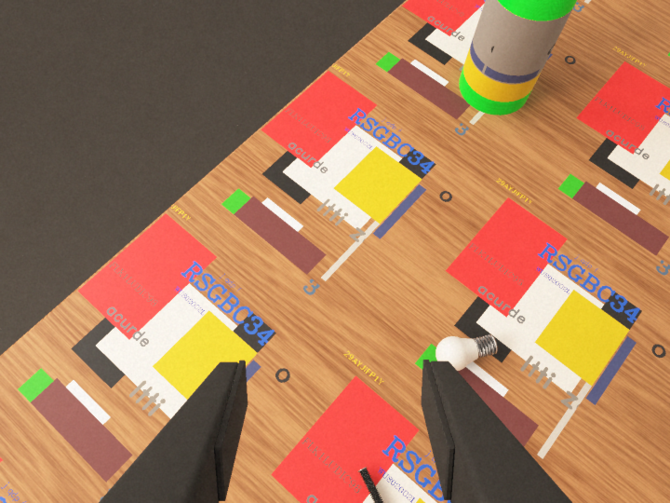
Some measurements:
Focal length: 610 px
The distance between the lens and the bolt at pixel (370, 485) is 322 mm.
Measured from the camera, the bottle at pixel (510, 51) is 383 mm away.
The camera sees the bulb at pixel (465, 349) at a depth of 345 mm.
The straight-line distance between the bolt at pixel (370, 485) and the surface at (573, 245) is 201 mm.
